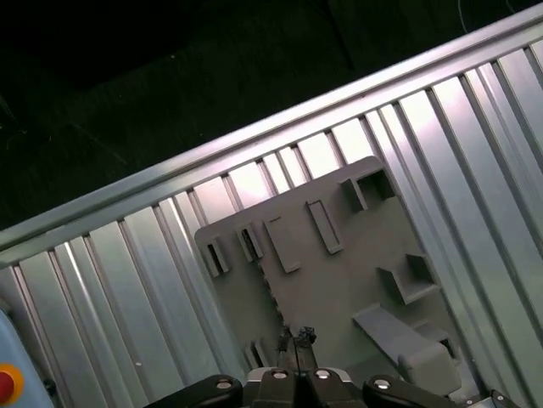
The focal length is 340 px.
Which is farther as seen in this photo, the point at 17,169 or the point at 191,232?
the point at 17,169

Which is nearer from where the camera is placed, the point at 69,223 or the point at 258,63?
the point at 69,223

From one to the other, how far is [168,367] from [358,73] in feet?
3.731

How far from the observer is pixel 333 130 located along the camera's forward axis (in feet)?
1.176

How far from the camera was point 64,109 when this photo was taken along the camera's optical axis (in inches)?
45.96

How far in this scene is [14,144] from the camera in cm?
115.7

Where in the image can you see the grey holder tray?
(339, 290)

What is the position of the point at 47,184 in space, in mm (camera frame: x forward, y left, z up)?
(1160, 781, 82)

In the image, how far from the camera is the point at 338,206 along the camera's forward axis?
1.137ft

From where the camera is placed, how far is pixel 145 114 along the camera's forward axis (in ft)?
3.846

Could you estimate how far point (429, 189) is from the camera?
35.5cm

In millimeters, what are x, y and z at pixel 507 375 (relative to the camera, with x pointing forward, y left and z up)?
(346, -246, -174)

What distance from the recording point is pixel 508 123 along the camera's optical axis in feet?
1.180

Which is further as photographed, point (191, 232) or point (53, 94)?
point (53, 94)

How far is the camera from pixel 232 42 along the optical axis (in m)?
1.192

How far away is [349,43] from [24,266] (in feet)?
3.920

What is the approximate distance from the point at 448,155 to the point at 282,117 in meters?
0.182

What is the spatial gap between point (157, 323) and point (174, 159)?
17.1cm
